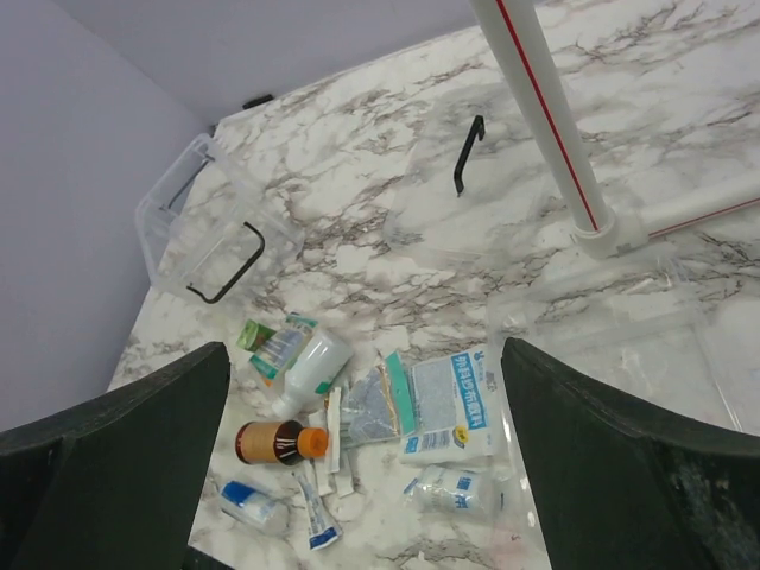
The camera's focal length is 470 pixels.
To get the brown bottle at (271, 442) to the position of the tube at (315, 523), move it in camera terms 4.7 cm right, 7.0 cm down and 2.4 cm back.
Along the image's vertical axis, the loose black handle is displaced from the tube in this direction: up.
Moving the tube over to the loose black handle requires a horizontal shift in the frame to the right.
